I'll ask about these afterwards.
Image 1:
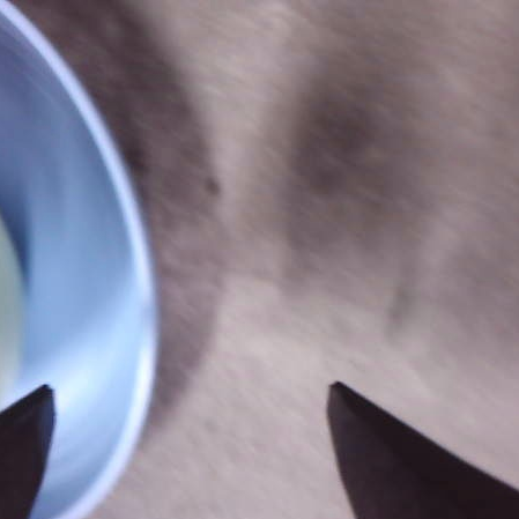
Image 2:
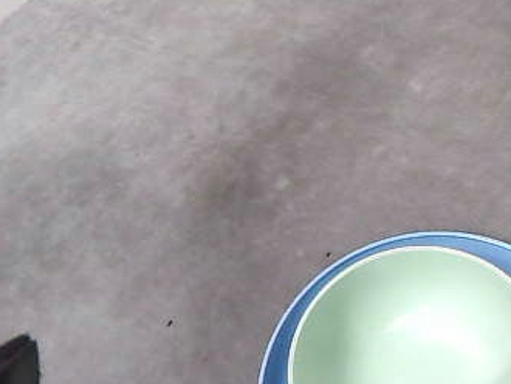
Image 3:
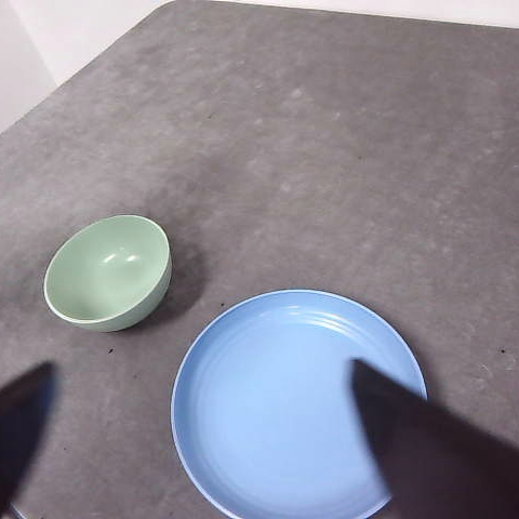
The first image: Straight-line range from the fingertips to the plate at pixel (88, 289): 6.7 cm.
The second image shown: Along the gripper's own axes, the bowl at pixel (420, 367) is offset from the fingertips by 7.4 cm right, 17.6 cm down and 24.2 cm forward.
